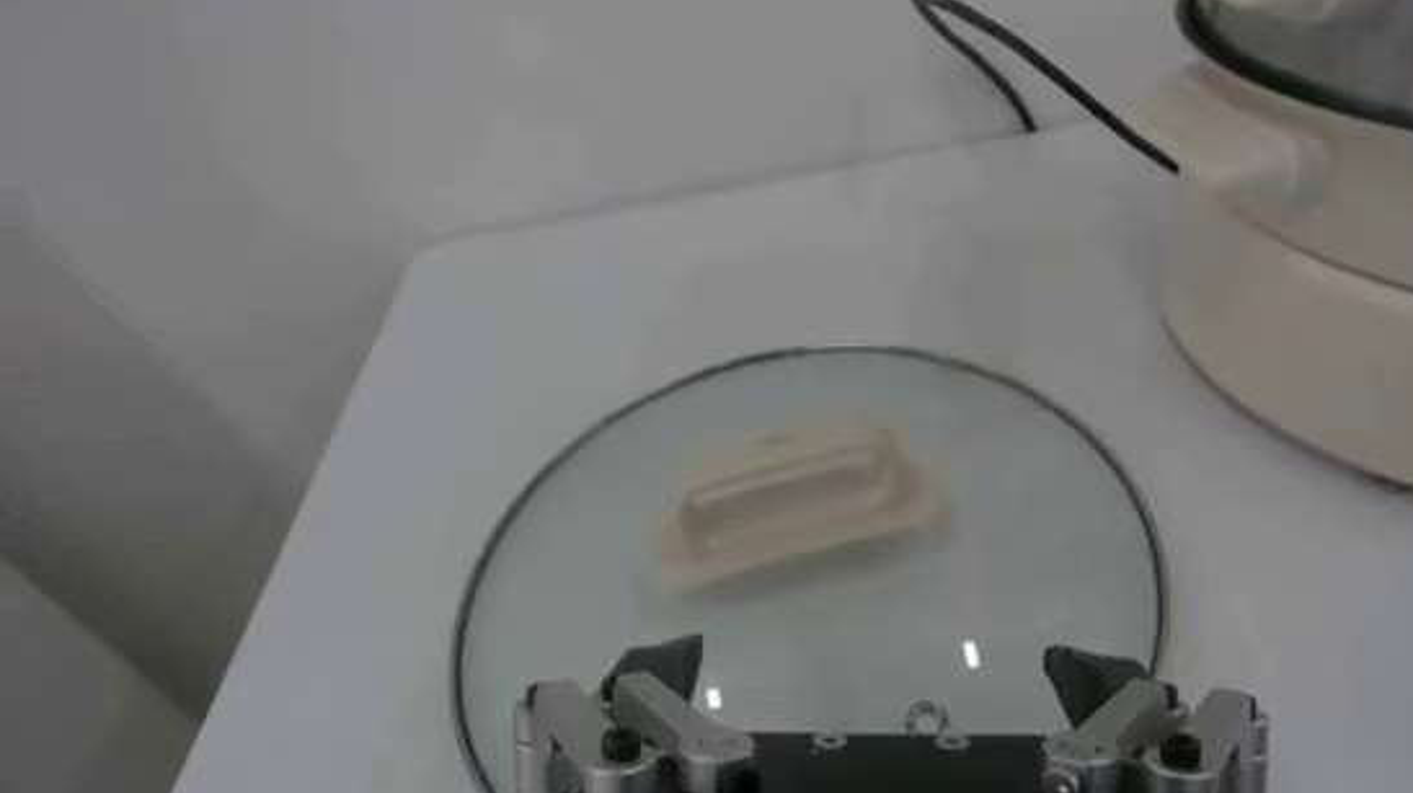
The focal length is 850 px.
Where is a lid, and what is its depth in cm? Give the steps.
Pixel: (845, 510)
Opposite edges: (461, 613), (1140, 506)
Apparent span = sqrt((1140 - 461)^2 + (613 - 506)^2) = 687 px
Actual span: about 28.6 cm
Distance from the camera = focal length * actual span / apparent span = 850 * 28.6 / 687 = 35.4 cm
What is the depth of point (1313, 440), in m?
0.35
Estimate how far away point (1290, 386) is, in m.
0.35
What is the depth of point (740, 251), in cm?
54.5
